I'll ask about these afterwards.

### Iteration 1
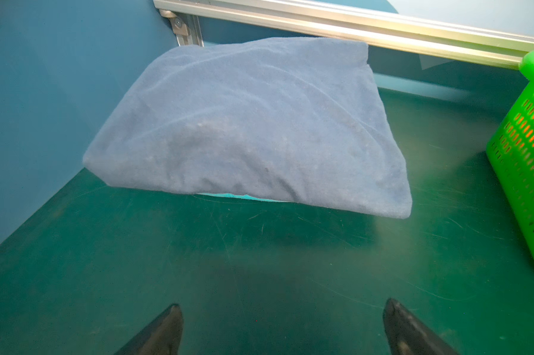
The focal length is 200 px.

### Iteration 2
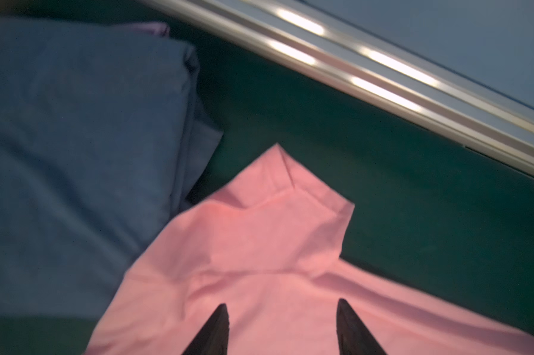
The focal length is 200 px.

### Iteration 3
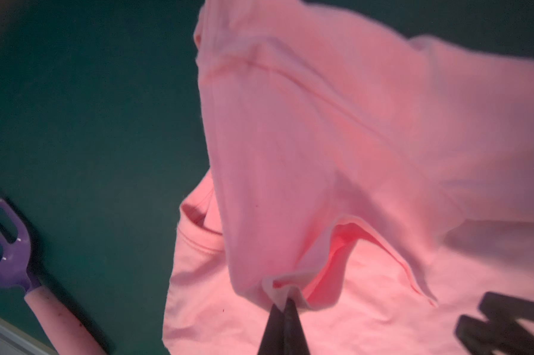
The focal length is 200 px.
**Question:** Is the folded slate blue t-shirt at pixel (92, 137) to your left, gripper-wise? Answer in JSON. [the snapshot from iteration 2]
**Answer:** {"answer": true}

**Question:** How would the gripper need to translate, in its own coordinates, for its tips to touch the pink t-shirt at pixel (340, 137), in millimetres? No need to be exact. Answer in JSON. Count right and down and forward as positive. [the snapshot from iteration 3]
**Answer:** {"right_mm": 45, "down_mm": -47, "forward_mm": 88}

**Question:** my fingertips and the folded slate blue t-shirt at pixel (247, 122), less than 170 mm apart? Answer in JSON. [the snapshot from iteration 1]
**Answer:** {"answer": true}

